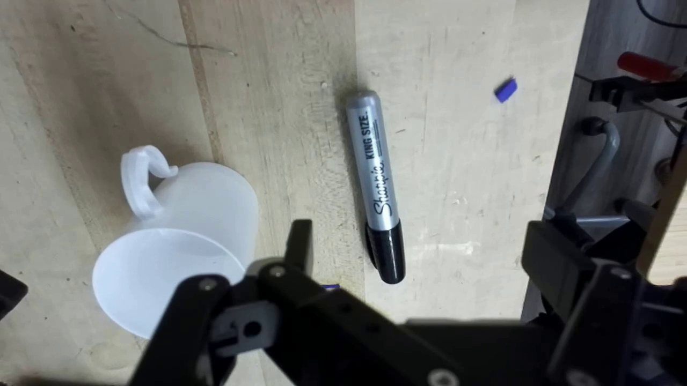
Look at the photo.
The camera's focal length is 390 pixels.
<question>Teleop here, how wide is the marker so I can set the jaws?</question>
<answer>0.8in</answer>
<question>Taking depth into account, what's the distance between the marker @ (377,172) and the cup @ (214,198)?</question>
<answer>3.8in</answer>
